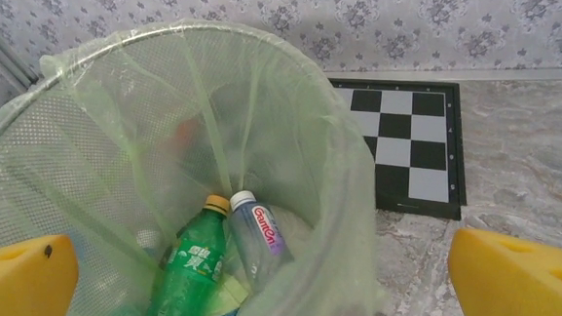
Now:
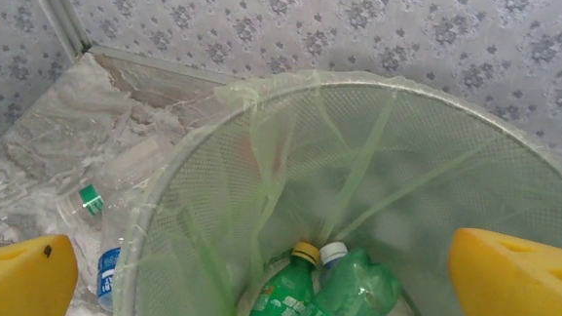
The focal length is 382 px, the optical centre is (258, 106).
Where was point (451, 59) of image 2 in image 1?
[328, 5]
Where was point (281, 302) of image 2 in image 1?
[187, 252]
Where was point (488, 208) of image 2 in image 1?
[289, 112]
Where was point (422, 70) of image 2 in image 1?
[310, 23]
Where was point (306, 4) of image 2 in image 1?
out of view
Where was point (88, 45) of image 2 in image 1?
[35, 79]
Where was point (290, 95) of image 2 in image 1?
[97, 56]
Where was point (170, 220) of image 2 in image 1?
[4, 176]
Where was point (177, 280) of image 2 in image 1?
[23, 224]
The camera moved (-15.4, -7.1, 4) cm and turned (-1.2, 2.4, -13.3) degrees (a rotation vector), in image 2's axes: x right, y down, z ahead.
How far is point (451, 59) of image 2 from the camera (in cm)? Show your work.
Match in image 1: (328, 5)
Lens distortion: small
With the camera's turn undone = (328, 5) rotated by (1.2, -2.4, 13.3) degrees = (334, 14)
Disparity in x = 334 - 451 = -117 px
Pixels from centre = 334 - 258 = 76 px
Depth = (focal length * move right - pixels from centre * move ahead) / disparity = (382 * (-15.4) - 76 * 4) / (-117) = (-5882.8 - 304) / (-117) = -6186.8 / (-117) = 52.9 cm
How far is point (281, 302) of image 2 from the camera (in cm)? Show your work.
Match in image 1: (187, 252)
Lens distortion: small
With the camera's turn undone = (187, 252) rotated by (1.2, -2.4, 13.3) degrees = (140, 222)
Disparity in x = 140 - 281 = -141 px
Pixels from centre = 140 - 258 = -118 px
Depth = (focal length * move right - pixels from centre * move ahead) / disparity = (382 * (-15.4) - (-118) * 4) / (-141) = (-5882.8 - (-472)) / (-141) = -5410.8 / (-141) = 38.4 cm
